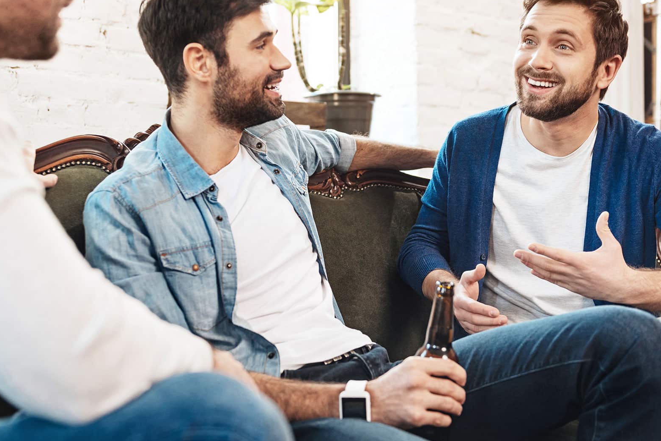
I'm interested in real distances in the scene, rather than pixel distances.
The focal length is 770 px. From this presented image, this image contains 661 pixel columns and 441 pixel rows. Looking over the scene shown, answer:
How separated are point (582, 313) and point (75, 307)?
930 mm

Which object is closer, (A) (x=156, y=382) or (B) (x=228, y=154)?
(A) (x=156, y=382)

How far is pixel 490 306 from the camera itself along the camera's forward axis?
63.7 inches

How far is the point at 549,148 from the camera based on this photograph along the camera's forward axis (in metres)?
1.87

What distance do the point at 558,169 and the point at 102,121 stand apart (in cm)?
141

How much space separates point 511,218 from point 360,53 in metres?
1.94

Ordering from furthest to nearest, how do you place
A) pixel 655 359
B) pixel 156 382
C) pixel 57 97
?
pixel 57 97 > pixel 655 359 > pixel 156 382

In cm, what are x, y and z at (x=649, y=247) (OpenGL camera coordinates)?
(74, -6, -181)

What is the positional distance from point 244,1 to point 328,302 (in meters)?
0.67

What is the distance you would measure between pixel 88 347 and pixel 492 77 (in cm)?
326

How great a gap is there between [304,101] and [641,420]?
2.00 metres

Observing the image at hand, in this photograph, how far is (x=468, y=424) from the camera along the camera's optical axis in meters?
1.37

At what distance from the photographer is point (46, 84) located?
2288mm

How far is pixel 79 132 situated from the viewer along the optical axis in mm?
2395

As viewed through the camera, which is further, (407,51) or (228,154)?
(407,51)

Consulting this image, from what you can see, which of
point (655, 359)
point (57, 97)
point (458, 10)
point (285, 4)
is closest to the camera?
point (655, 359)

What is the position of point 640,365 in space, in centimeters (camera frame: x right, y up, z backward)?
(49, -23, -123)

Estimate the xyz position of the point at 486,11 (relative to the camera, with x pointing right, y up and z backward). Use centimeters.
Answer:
(74, 100, -363)

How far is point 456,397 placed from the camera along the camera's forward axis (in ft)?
4.00

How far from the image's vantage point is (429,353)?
1.24 m

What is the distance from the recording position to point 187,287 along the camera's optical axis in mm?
1414

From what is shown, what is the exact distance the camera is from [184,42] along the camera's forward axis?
162cm
